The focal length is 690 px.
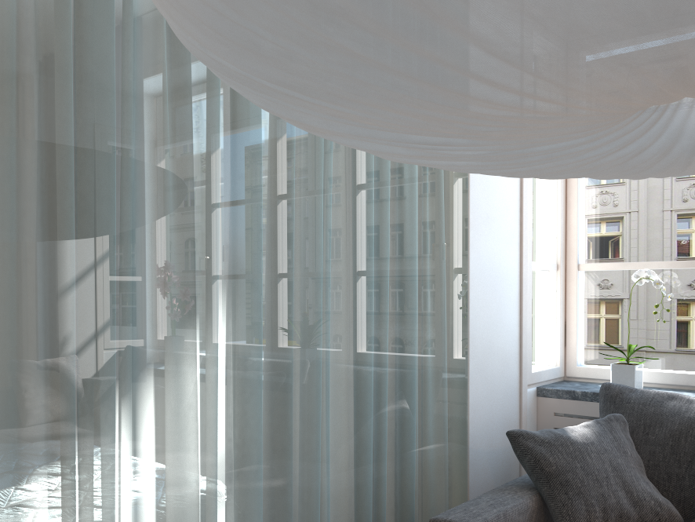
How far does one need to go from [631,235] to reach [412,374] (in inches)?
2419

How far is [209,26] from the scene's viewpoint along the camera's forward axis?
78 cm

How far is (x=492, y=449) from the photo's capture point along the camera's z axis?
2831 millimetres

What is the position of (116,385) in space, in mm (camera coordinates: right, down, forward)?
(-508, 274, 1512)

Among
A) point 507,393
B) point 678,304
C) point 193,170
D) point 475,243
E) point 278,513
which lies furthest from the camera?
point 678,304

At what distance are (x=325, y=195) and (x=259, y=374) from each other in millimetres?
575

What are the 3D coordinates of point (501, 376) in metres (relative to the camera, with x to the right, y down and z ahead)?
(0.65, 0.49, 2.91)

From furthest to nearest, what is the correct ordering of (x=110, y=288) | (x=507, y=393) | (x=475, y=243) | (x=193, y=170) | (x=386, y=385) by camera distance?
(x=507, y=393) > (x=475, y=243) > (x=386, y=385) > (x=193, y=170) > (x=110, y=288)

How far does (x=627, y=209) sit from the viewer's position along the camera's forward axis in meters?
59.2

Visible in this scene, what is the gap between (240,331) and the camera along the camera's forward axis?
179cm

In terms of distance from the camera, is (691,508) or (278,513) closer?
(278,513)

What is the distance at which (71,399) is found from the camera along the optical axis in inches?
56.3

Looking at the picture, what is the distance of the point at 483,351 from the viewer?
110 inches

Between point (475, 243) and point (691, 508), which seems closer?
point (691, 508)

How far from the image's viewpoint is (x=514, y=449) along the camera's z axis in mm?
2435

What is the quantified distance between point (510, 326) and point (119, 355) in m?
1.89

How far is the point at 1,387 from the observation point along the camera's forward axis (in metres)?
1.32

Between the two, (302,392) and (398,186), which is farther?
(398,186)

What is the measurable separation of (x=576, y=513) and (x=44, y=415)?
5.48ft

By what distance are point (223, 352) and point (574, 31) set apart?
1.32m

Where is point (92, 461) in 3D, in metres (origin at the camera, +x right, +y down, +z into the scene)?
(-0.55, 0.43, 1.46)

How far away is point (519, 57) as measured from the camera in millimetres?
655

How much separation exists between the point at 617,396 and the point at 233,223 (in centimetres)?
172
